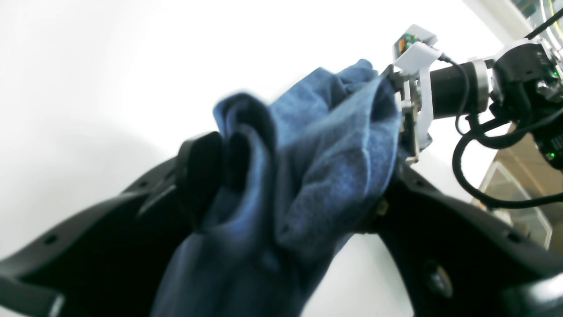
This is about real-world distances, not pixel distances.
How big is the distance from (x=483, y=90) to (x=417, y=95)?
0.07 meters

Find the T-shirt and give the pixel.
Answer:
(325, 167)

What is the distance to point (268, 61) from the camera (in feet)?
1.10

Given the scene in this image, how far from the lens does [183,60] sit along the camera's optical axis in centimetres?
30.3

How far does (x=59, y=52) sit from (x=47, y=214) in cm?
18.5

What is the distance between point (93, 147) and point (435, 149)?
46.0 cm

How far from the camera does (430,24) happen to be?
0.49m

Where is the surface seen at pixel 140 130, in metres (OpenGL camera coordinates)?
(-0.160, 0.033, -0.261)

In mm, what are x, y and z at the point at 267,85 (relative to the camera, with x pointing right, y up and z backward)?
(-25, 102, -323)

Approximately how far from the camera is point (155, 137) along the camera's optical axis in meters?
0.26

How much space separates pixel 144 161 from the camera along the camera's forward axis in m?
0.25

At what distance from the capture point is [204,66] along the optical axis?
30.8 centimetres

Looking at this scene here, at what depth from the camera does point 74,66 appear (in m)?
0.27

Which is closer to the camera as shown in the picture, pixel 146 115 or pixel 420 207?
pixel 420 207

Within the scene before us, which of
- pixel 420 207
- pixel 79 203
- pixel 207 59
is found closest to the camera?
pixel 420 207

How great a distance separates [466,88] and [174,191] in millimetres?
294

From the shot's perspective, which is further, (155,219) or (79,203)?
(79,203)

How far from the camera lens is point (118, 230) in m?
0.06
